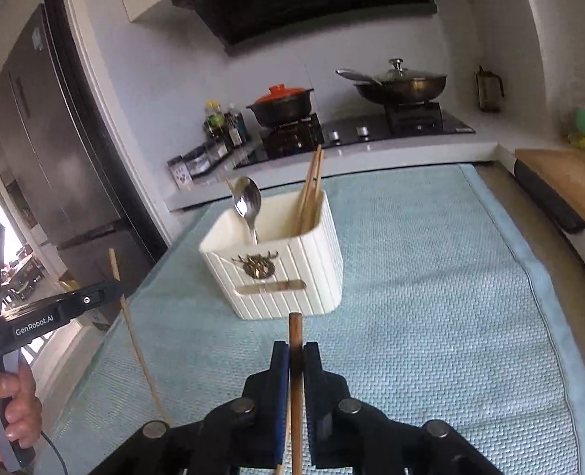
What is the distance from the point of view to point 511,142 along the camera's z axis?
1.797 feet

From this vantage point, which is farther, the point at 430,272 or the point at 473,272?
the point at 430,272

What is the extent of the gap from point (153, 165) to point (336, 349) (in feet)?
2.833

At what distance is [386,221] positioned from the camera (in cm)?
51.2

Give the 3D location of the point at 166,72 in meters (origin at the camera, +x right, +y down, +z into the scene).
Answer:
(-0.506, -0.697, 0.948)

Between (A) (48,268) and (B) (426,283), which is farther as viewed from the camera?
(A) (48,268)

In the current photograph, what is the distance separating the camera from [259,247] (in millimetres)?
319

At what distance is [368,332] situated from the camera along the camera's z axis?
323 mm

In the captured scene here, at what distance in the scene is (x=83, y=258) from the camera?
1.185m

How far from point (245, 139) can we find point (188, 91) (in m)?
0.357

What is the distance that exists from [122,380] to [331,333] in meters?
0.344

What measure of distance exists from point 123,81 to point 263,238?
2.657ft

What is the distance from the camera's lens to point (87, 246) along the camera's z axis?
1.108 m

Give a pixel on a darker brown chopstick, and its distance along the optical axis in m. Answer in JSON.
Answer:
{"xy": [295, 398], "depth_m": 0.106}

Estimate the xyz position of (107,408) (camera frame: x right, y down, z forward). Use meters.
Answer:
(-0.290, 0.253, 0.312)

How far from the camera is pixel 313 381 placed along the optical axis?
8.6cm

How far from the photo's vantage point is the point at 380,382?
25.9cm

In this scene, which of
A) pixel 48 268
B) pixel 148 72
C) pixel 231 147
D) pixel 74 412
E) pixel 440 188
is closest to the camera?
pixel 74 412
